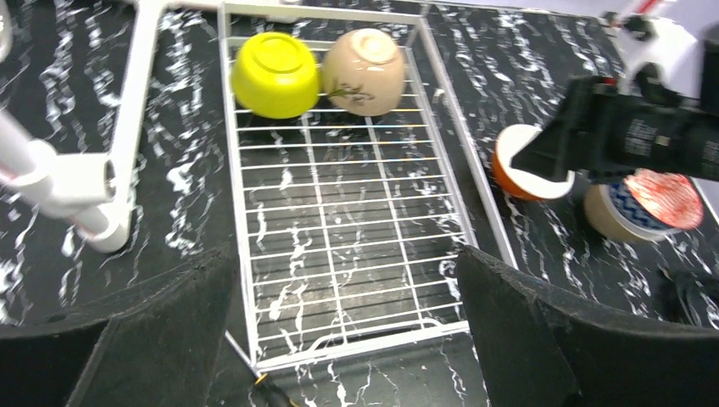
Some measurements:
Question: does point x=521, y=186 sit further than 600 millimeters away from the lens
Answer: No.

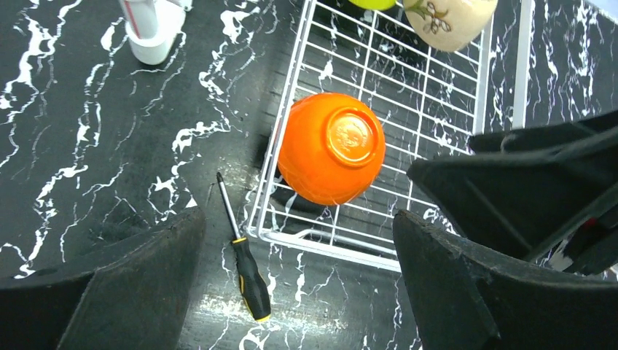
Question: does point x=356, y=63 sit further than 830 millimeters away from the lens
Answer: No.

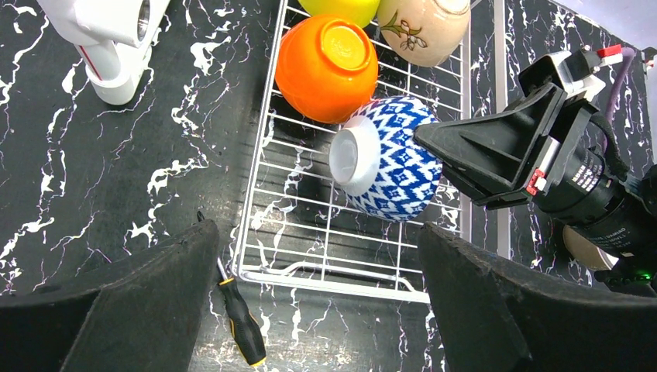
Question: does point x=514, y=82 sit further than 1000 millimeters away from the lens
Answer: No.

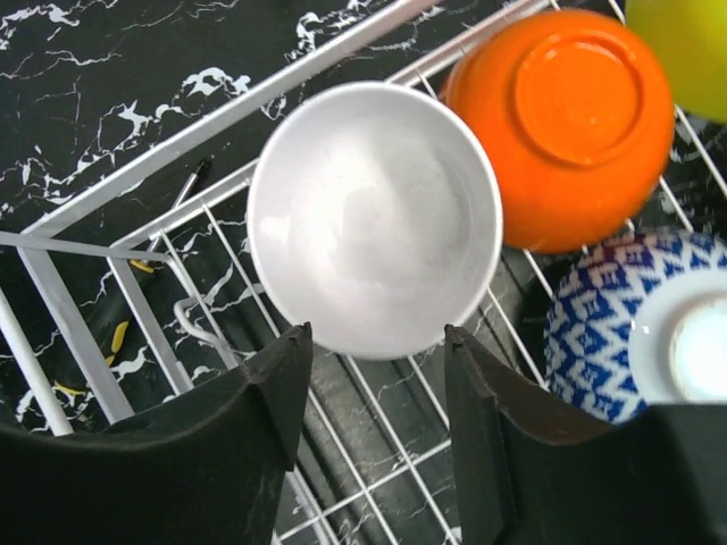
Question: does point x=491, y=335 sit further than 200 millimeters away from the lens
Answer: Yes.

